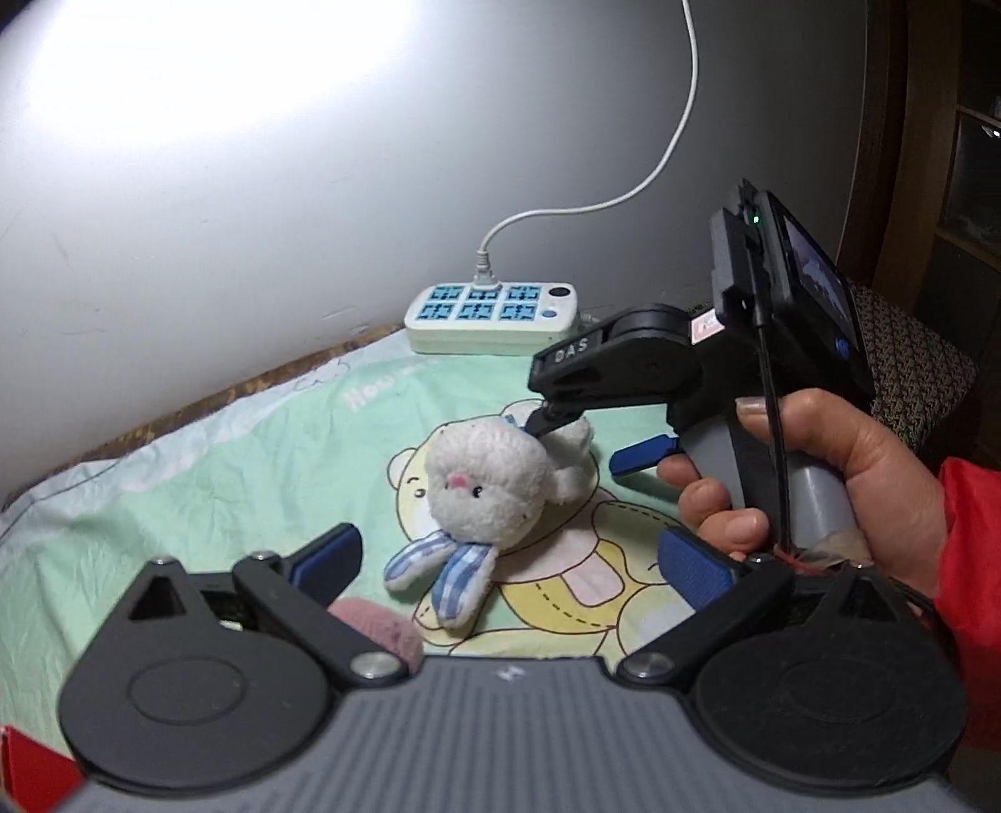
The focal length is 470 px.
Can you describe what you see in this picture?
A hand in a red sleeve holds a black and grey gripper to a white plush toy with checked ears on a green cartoon-print cloth, with a power strip behind it and another gripper's jaws in the foreground.

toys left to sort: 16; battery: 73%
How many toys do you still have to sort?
16 toys

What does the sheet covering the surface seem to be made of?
It seems to be made of woven fabric.

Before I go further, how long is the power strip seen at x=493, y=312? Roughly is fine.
17 cm

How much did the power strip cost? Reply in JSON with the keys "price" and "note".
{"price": null, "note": "I can't tell the price from the photo."}

